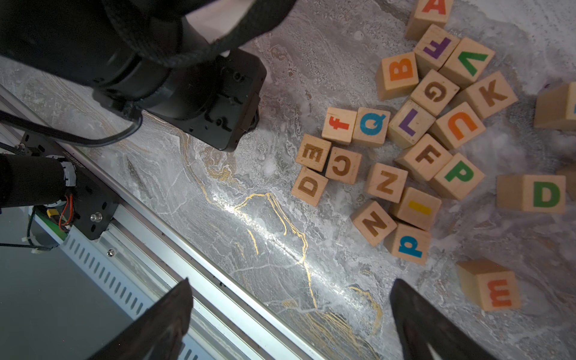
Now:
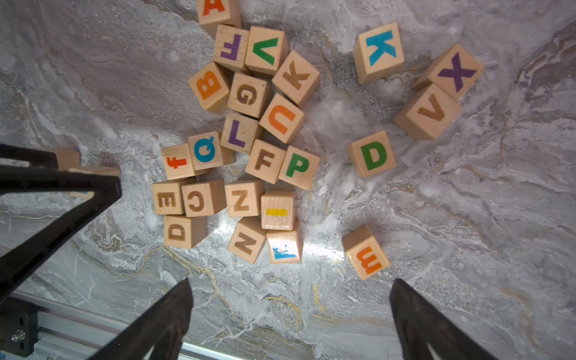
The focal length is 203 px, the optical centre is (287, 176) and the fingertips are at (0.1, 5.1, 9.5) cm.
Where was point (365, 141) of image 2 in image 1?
[541, 178]
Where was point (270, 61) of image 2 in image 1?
[472, 72]
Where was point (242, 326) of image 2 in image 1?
[315, 304]
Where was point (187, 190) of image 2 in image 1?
[337, 152]
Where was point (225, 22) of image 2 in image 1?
[439, 24]
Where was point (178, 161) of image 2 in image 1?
[340, 123]
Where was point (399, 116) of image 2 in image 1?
[565, 171]
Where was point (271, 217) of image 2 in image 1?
[411, 210]
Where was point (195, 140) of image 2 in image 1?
[366, 111]
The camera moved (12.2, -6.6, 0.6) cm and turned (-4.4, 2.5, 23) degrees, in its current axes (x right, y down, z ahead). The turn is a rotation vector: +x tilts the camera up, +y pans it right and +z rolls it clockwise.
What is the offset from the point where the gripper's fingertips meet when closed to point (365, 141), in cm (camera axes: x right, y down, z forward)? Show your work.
Same point in image 1: (541, 178)
Lens distortion: small
With the camera's turn undone = (541, 178) rotated by (4.4, -2.5, -23) degrees = (503, 68)
Disparity in x = 503 − 365 = 138 px
Pixels from centre = 503 − 287 = 216 px
Depth = (focal length × move right − pixels from centre × move ahead) ÷ disparity = (203 × 12.2 − 216 × 0.6) ÷ 138 = (2476.6 − 129.6) ÷ 138 = 2347 ÷ 138 = 17.0 cm
Right of the camera ≈ 6.5 cm
Down from the camera ≈ -2.7 cm
Offset = (right, down, depth) − fingertips = (6.5, -2.7, 17.0) − (0.1, 5.1, 9.5) = (6.4, -7.8, 7.5) cm
Would the fingertips close on that exact spot? no
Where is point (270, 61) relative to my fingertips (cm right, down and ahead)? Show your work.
Same point in image 1: (472, 72)
Lens distortion: small
With the camera's turn undone = (472, 72) rotated by (4.4, -2.5, -23) degrees = (408, -9)
Disparity in x = 408 − 270 = 138 px
Pixels from centre = 408 − 287 = 121 px
Depth = (focal length × move right − pixels from centre × move ahead) ÷ disparity = (203 × 12.2 − 121 × 0.6) ÷ 138 = (2476.6 − 72.6) ÷ 138 = 2404 ÷ 138 = 17.4 cm
Right of the camera ≈ -1.5 cm
Down from the camera ≈ -9.2 cm
Offset = (right, down, depth) − fingertips = (-1.5, -9.2, 17.4) − (0.1, 5.1, 9.5) = (-1.6, -14.3, 7.9) cm
Would the fingertips close on that exact spot? no
